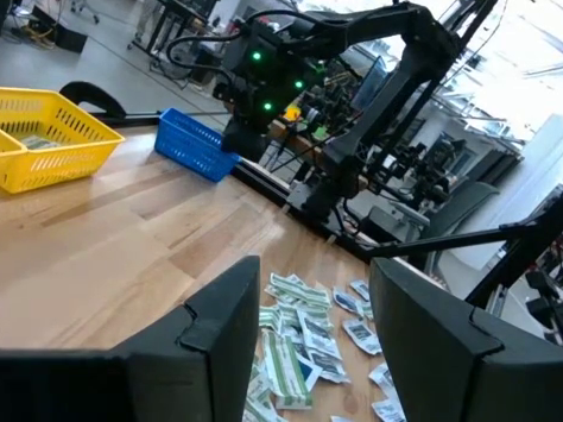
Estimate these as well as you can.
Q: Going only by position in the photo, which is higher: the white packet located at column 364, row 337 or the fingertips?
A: In the photo, the fingertips appear higher than the white packet located at column 364, row 337.
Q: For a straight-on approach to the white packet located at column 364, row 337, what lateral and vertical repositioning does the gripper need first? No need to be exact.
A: You'd go 10 centimetres to the right and 27 centimetres down.
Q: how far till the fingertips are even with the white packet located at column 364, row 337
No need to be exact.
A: Close to 32 centimetres.
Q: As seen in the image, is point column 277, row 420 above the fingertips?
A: No.
